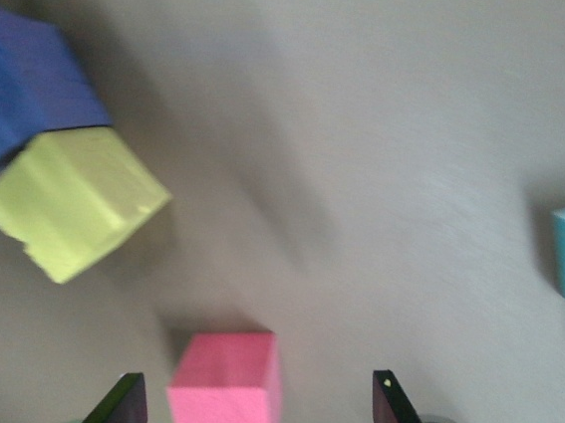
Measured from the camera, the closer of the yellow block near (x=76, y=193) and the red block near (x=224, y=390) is the yellow block.
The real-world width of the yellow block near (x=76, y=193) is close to 7.9 cm.
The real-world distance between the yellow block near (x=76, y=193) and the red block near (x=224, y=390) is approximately 13.5 cm.
